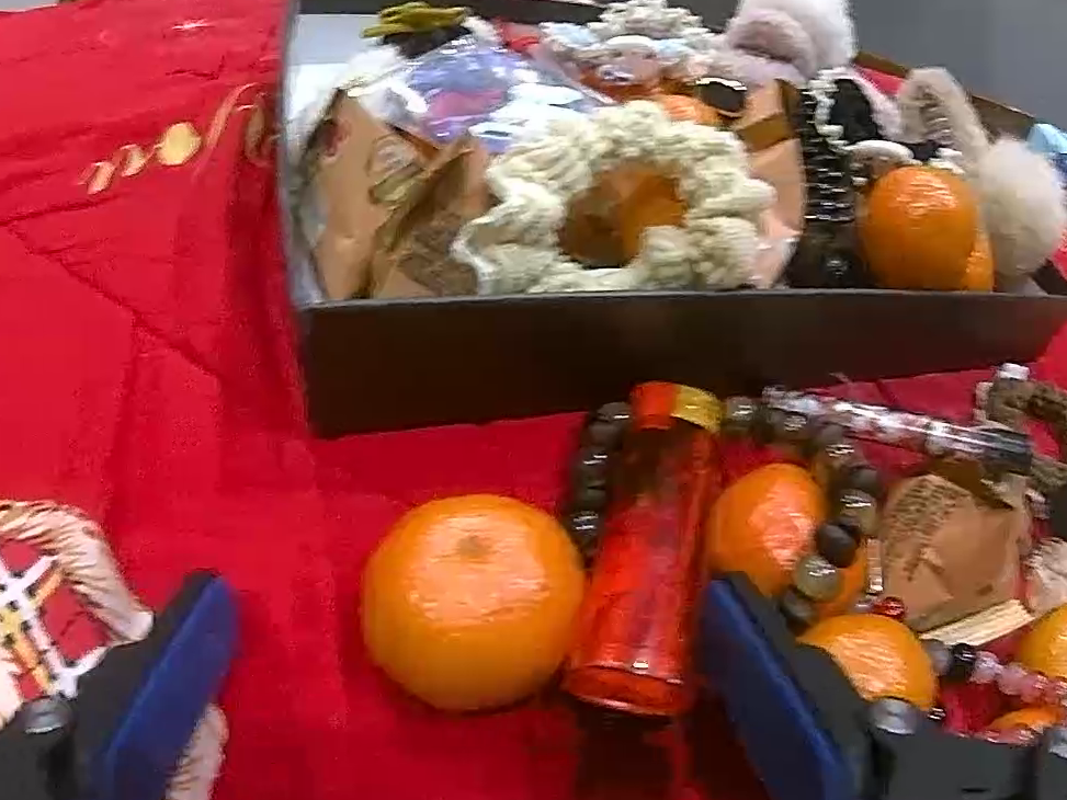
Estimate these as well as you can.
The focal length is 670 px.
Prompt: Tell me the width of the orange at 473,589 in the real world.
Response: 3.7 cm or so.

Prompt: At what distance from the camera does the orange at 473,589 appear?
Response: Roughly 10.3 cm.

